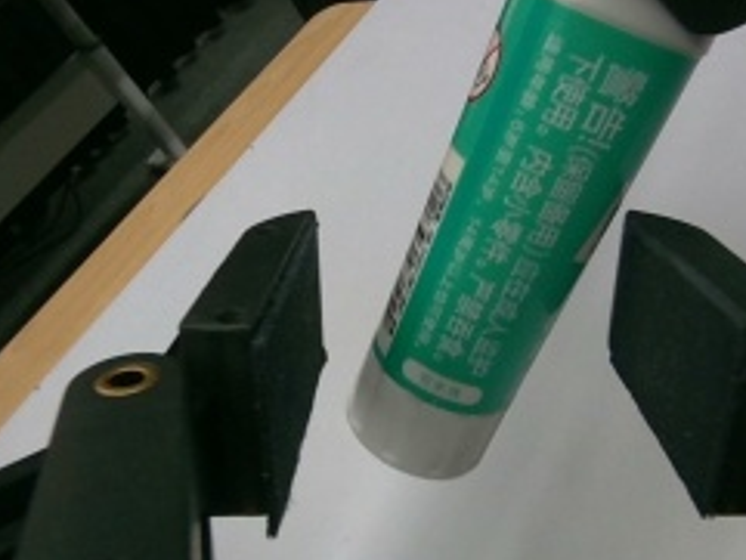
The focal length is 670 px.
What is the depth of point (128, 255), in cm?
46.2
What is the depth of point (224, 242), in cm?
39.5
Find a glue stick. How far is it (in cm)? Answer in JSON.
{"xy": [592, 54], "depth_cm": 8.0}
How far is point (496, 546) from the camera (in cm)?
22.3
